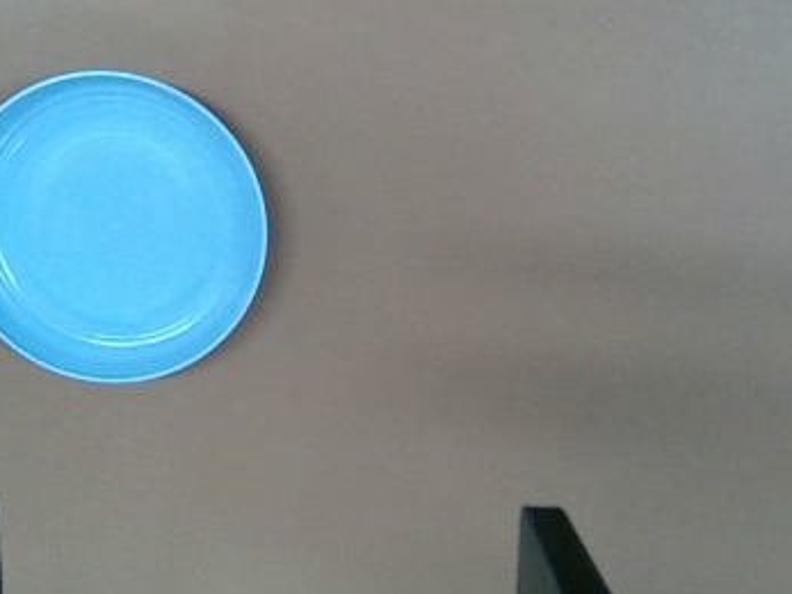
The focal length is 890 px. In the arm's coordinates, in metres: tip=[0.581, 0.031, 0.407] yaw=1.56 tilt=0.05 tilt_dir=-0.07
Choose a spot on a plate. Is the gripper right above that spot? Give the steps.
Plate: pixel (108, 220)
Going straight down, the gripper lands at: (303, 188)
Offset right in the image: about -0.124 m
Offset up in the image: about -0.018 m
Image right, in the arm's axes = (cos(yaw), sin(yaw)) = (cos(1.56), sin(1.56)) = (0.011, 1.000)
Image up, in the arm's axes = (-sin(yaw), cos(yaw)) = (-1.000, 0.011)
Move = offset right * image right + offset up * image up = -0.124 * (0.011, 1.000) + (-0.018) * (-1.000, 0.011) = (0.017, -0.124) m
New position = tip + move = (0.581, 0.031) + (0.017, -0.124) = (0.598, -0.093) m
Distance to move = sqrt(0.017^2 + (-0.124)^2) = 0.125 m
Lined up (within 0.02 m)? 0.125 >= 0.02, so no
